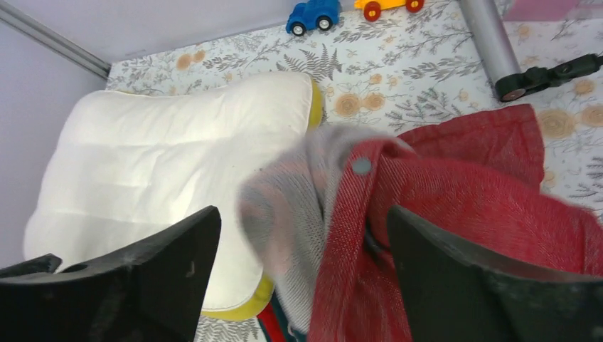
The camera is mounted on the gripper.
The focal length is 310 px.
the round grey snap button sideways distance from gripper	right by 4 cm
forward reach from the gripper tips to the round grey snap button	6 cm
